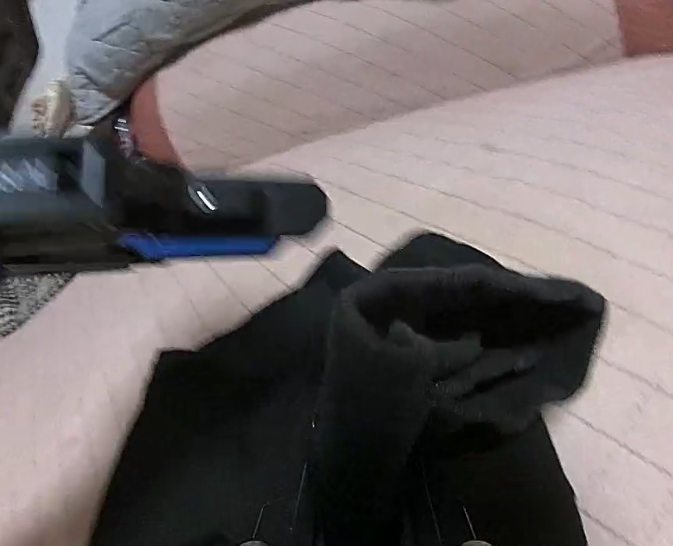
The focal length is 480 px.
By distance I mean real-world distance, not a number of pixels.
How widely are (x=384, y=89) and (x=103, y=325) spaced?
41.9 cm

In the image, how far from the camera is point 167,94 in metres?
0.63

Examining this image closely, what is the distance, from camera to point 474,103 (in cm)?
49.7

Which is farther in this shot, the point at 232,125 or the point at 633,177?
the point at 232,125

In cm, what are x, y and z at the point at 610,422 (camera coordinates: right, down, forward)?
(13.1, 6.8, 19.3)

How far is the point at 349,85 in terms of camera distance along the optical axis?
0.56m

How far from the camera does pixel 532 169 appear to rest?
36.1cm

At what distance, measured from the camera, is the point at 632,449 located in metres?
0.18

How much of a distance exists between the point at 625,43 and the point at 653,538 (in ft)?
1.73

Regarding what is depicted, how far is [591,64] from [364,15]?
27.1 centimetres

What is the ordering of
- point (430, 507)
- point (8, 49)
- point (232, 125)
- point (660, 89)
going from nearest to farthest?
point (430, 507) → point (8, 49) → point (660, 89) → point (232, 125)

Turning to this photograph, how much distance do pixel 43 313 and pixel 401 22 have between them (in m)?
0.59

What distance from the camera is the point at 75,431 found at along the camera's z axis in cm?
36.2

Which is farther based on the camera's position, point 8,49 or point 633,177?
point 633,177

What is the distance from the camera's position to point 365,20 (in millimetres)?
512

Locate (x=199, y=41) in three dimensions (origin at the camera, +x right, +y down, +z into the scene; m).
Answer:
(-0.190, -0.328, 0.596)

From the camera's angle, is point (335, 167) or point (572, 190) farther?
point (335, 167)

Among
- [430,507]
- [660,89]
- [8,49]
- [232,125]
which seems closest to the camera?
[430,507]

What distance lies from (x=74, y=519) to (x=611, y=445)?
0.36 metres

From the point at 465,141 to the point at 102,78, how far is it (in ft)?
1.77

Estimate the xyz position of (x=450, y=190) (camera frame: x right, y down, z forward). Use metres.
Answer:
(0.093, -0.070, 0.385)

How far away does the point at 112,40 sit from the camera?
58.0 cm

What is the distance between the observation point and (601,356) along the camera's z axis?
221mm
